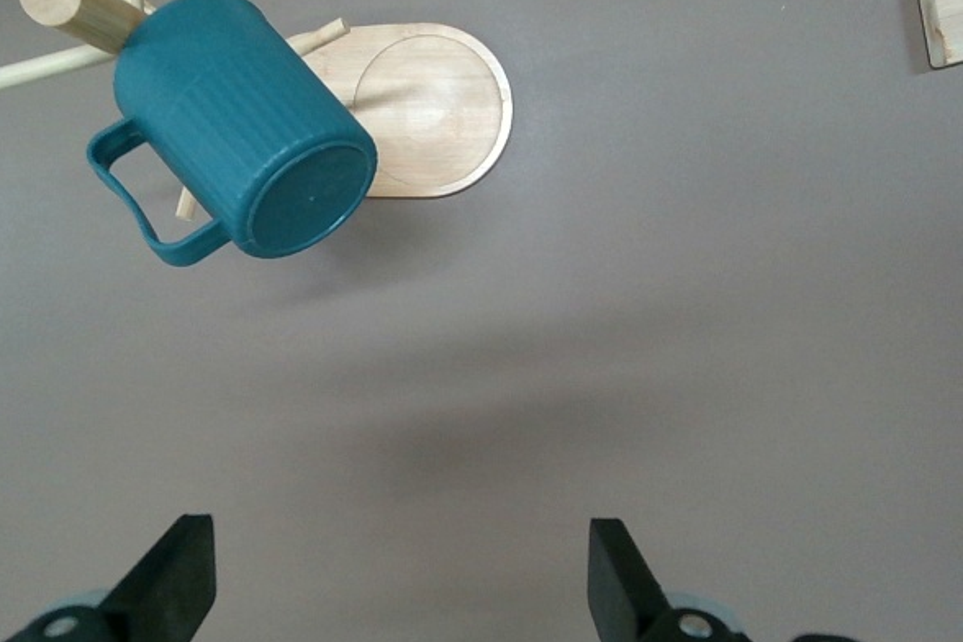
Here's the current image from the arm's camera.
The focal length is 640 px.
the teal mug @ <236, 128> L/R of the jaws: left
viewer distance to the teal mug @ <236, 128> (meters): 0.25
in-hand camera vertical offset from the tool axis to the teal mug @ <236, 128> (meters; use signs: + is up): 0.12
